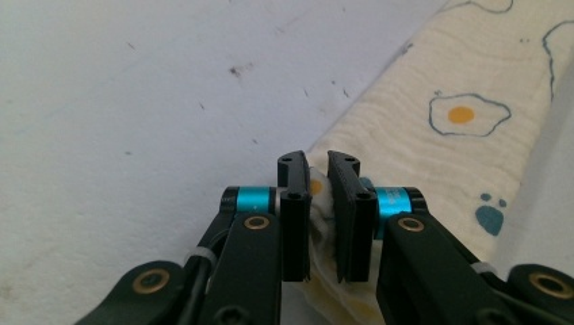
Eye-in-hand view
Prompt: Which has more distance from the camera: pixel x=48, y=22 or pixel x=198, y=167?
(1) pixel x=198, y=167
(2) pixel x=48, y=22
Response: 2

Prompt: Which has more distance from the camera: pixel x=34, y=186 or pixel x=237, y=192?
(1) pixel x=237, y=192
(2) pixel x=34, y=186
Response: 2

Prompt: Which has more distance from the camera: pixel x=215, y=29 or pixel x=524, y=123?
(1) pixel x=524, y=123
(2) pixel x=215, y=29
Response: 2

Prompt: If I'm looking through this camera, how far away is pixel x=68, y=295?
(1) 41 cm
(2) 5 cm
(3) 10 cm
(4) 20 cm
Response: 3

Prompt: Distance from pixel x=237, y=192 to pixel x=68, y=295?
(1) 15 cm
(2) 7 cm
Response: 2

